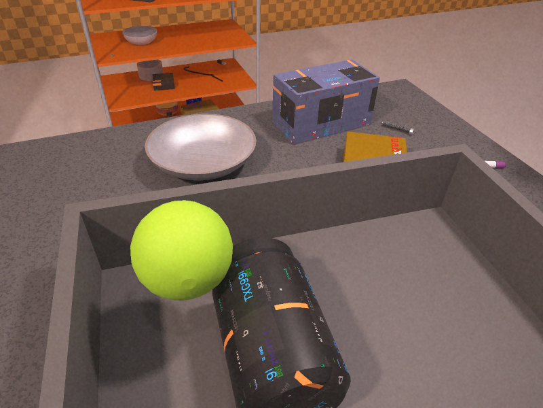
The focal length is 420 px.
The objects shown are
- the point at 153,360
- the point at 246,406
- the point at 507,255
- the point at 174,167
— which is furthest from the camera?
the point at 174,167

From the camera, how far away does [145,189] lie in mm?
478

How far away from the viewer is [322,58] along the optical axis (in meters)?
2.56

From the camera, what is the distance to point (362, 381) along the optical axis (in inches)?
12.27

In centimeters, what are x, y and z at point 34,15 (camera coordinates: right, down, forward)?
(-129.8, -103.0, 230.5)

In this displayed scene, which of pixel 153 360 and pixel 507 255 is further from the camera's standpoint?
pixel 507 255

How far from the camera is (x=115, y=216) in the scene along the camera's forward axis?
35.0 centimetres

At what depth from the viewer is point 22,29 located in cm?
232.3

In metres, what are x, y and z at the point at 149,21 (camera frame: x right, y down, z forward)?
(-0.737, -1.103, 2.544)

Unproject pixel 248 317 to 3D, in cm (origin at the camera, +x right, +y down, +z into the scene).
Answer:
(-1.5, 7.3, 27.1)

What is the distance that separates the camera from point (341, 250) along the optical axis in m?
0.41

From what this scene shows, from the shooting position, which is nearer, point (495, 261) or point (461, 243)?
point (495, 261)

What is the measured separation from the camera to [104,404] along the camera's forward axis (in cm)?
29.5

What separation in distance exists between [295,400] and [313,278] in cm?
14.4

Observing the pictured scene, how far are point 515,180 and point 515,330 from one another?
0.23 meters

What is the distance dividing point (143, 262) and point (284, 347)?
0.334ft

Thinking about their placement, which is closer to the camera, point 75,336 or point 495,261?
point 75,336

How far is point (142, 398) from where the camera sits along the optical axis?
0.30 meters

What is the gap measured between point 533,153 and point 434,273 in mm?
1769

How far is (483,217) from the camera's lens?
40.1 cm

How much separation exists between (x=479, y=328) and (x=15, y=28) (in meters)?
2.73

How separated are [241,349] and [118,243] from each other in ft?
0.55

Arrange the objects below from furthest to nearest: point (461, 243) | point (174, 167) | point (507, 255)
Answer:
point (174, 167) → point (461, 243) → point (507, 255)
